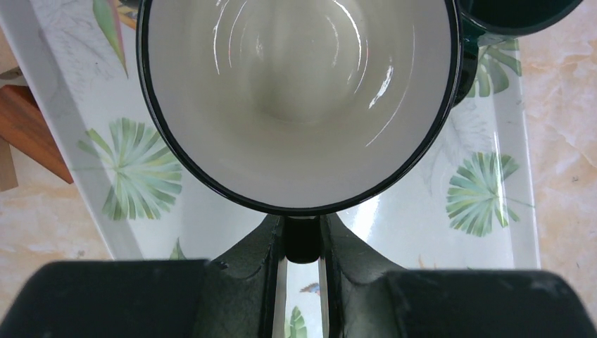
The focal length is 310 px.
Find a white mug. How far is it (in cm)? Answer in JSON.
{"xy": [296, 91], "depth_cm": 12.6}
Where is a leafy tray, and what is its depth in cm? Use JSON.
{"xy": [211, 225], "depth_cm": 22.0}
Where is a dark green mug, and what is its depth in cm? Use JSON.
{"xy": [507, 14], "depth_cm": 14.8}
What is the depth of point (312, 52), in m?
0.124
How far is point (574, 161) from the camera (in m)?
0.255
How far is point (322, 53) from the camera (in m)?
0.123
